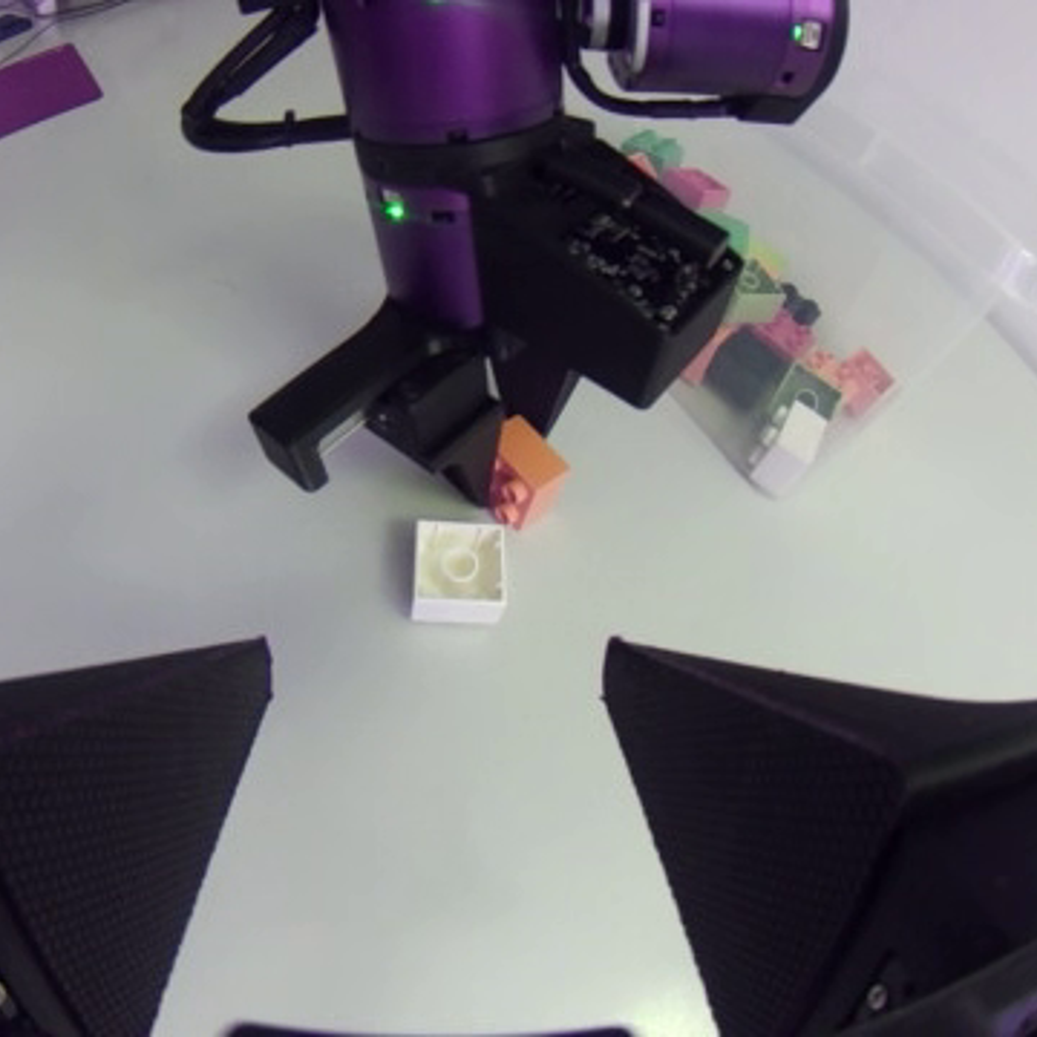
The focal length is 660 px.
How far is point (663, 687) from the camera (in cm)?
8.6
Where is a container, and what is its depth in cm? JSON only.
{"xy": [934, 289], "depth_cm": 16.1}
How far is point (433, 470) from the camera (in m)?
0.196
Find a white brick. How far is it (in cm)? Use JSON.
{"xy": [459, 566], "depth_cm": 23.7}
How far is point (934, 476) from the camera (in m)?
0.314
